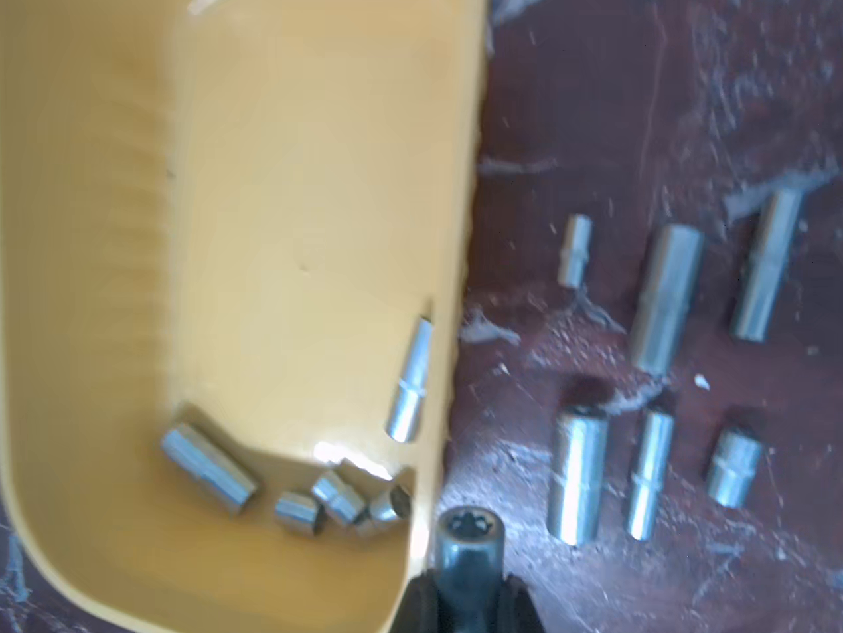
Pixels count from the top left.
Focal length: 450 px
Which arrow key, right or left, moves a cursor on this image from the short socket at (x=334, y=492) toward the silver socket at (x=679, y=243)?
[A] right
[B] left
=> A
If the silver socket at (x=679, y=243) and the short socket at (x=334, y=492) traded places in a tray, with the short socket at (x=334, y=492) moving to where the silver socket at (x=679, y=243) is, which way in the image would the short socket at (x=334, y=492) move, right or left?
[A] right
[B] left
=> A
